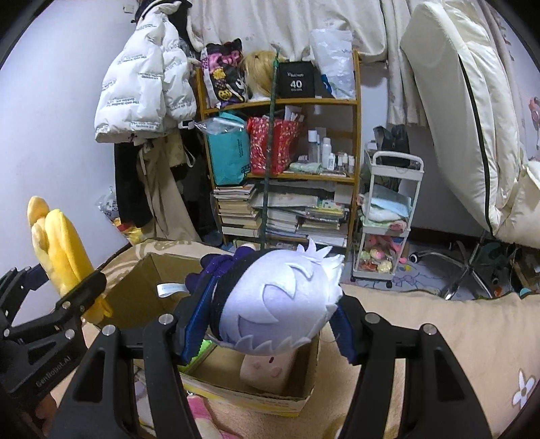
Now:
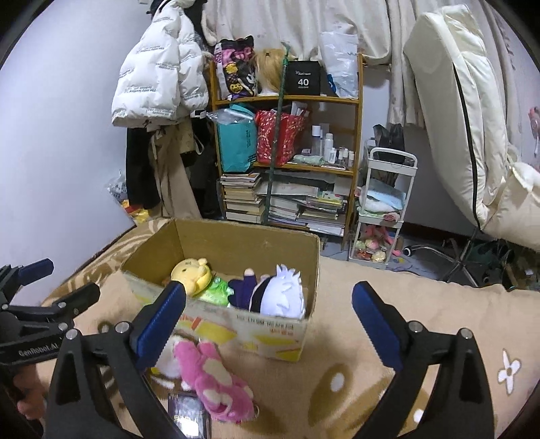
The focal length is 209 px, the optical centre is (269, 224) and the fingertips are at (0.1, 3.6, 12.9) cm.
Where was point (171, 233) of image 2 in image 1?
[148, 270]
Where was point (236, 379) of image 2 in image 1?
[229, 438]
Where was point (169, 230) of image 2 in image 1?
[145, 267]
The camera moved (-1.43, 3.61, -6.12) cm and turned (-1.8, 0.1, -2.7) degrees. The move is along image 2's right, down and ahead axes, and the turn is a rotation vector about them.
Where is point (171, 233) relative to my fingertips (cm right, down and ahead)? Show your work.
In image 1: (148, 270)
Lens distortion: too large to triangulate
Depth ≈ 32.9 cm
Right of the camera ≈ -16.7 cm
Down from the camera ≈ 1.5 cm
Offset = (right, down, depth) − fingertips = (-16.7, 1.5, 32.9) − (0.1, 3.6, 12.9) = (-16.8, -2.1, 20.0) cm
If I closed now, would that point be between the fingertips? no
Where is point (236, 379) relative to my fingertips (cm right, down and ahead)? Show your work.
In image 1: (229, 438)
Lens distortion: too large to triangulate
Depth ≈ 19.5 cm
Right of the camera ≈ -3.9 cm
Down from the camera ≈ 18.3 cm
Offset = (right, down, depth) − fingertips = (-3.9, 18.3, 19.5) − (0.1, 3.6, 12.9) = (-4.0, 14.7, 6.6) cm
If I closed now, would that point be between the fingertips? no
